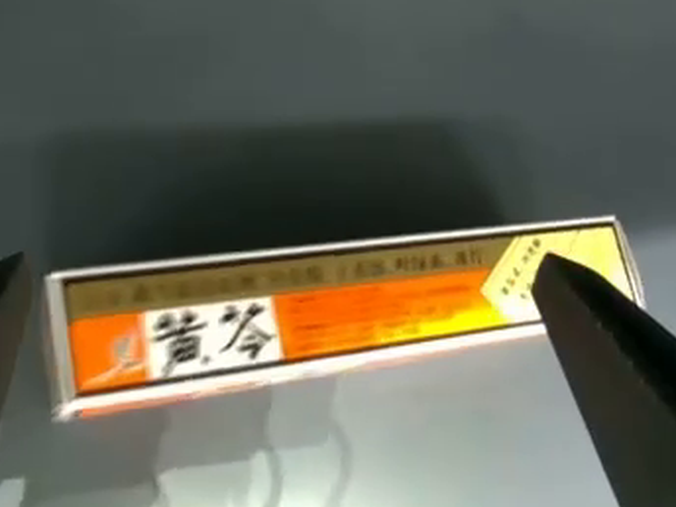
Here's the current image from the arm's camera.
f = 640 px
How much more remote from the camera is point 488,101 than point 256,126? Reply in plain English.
How much farther point 488,101 is than point 256,126 from the camera: 2.1in.
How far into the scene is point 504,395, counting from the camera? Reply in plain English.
The distance from the camera to point 504,395 is 10.4in.
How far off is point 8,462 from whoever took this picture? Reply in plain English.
Point 8,462 sits 7.3in from the camera.
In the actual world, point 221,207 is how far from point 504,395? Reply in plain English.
Going straight from point 221,207 to point 504,395 covers 5.3in.
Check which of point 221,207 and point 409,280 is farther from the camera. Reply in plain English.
Of point 221,207 and point 409,280, the more distant from the viewpoint is point 221,207.
